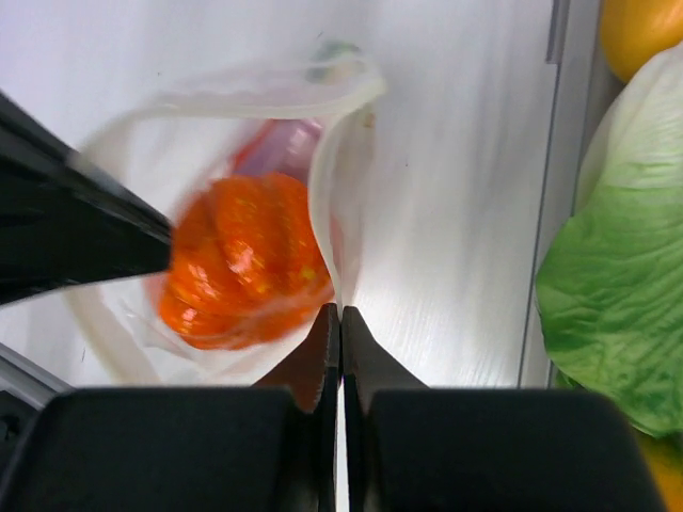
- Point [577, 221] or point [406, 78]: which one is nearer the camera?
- point [577, 221]
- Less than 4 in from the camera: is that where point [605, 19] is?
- nope
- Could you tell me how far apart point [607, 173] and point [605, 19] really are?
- 3.3 in
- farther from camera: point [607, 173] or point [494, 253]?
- point [494, 253]
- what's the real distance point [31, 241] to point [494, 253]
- 10.0 in
